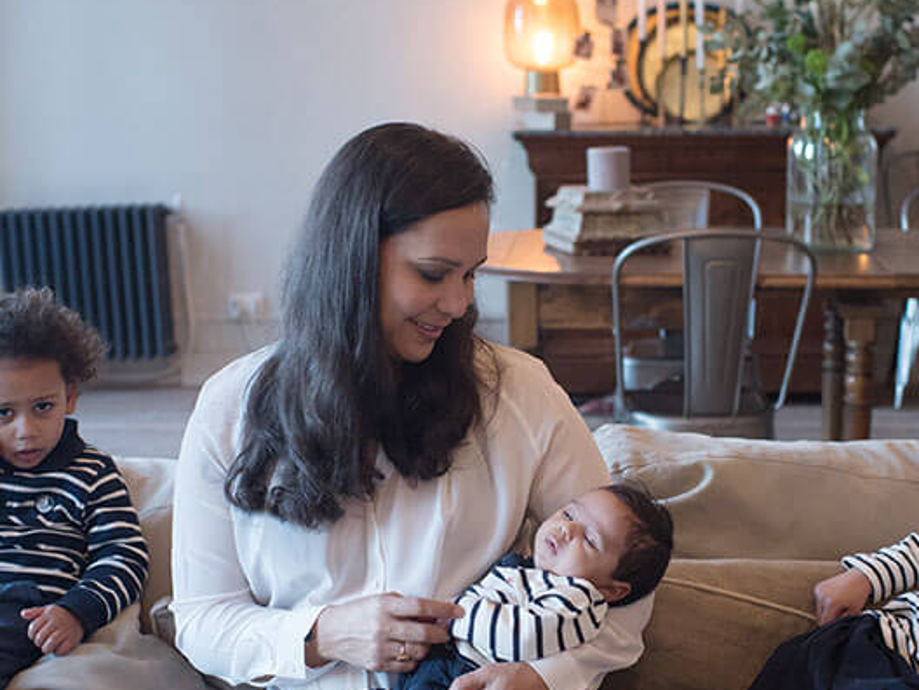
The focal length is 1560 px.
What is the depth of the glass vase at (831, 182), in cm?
389.6
